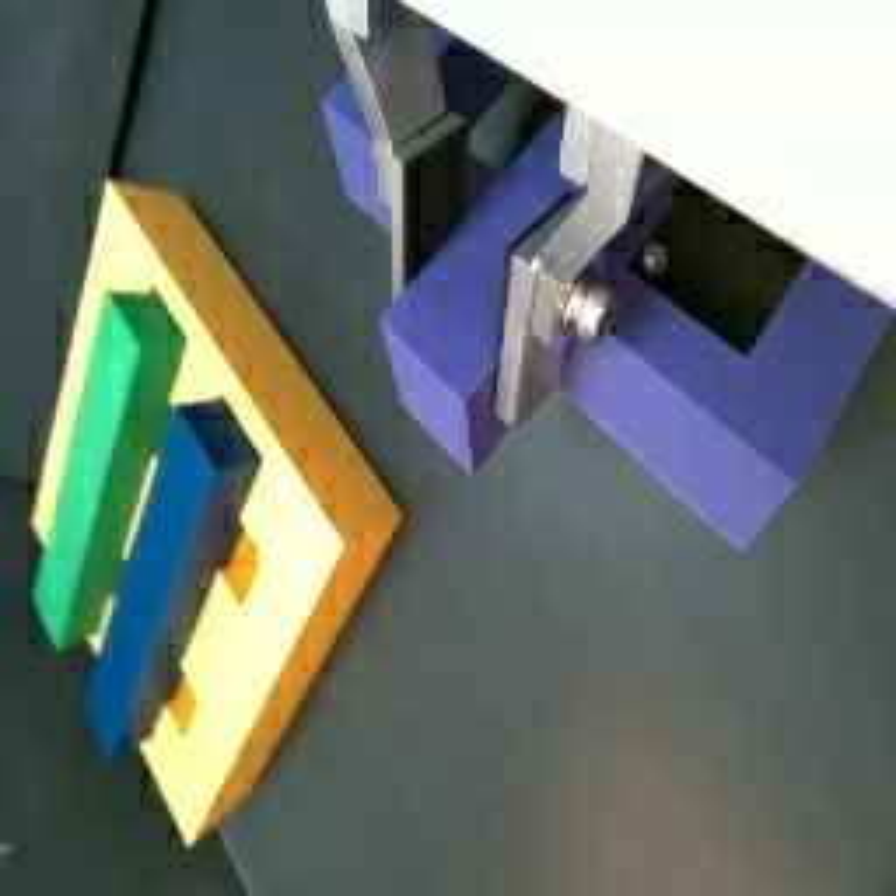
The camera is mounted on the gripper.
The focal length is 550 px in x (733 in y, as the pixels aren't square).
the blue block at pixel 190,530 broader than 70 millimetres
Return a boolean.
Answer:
False
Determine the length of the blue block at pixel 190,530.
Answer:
196 millimetres.
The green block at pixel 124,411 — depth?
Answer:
299 millimetres.
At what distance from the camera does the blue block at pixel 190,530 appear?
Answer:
278 millimetres.
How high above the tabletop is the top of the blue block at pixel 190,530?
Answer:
81 millimetres.
